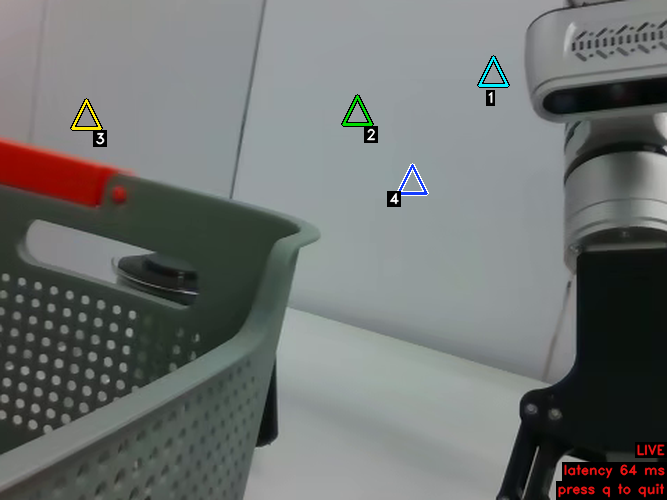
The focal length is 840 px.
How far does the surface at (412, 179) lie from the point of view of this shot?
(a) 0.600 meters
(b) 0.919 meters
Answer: (b) 0.919 meters
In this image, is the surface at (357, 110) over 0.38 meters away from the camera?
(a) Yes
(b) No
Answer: (a) Yes
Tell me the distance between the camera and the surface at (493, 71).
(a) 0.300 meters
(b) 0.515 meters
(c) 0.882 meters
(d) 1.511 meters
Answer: (c) 0.882 meters
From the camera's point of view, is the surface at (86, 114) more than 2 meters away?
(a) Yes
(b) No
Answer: (b) No
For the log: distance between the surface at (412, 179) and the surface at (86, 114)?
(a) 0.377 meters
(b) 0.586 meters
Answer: (a) 0.377 meters
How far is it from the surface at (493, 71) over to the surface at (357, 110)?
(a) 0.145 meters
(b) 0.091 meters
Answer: (a) 0.145 meters
